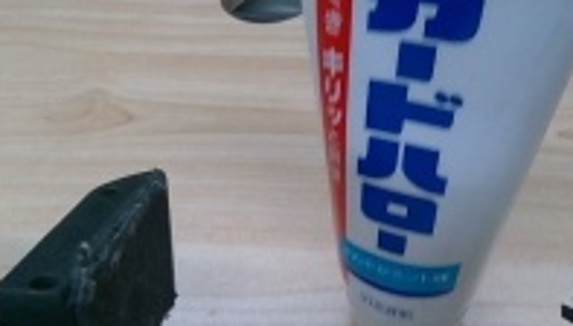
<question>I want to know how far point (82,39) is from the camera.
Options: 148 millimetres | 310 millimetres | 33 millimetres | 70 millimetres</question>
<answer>310 millimetres</answer>
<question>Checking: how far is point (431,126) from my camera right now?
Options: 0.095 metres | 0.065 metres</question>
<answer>0.095 metres</answer>
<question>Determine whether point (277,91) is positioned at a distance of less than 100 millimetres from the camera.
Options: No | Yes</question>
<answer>No</answer>
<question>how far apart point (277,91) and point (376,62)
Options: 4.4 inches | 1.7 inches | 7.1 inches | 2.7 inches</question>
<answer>7.1 inches</answer>
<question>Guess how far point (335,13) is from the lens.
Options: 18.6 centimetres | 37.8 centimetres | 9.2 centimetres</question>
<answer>9.2 centimetres</answer>
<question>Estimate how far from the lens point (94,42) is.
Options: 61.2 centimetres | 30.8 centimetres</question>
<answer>30.8 centimetres</answer>
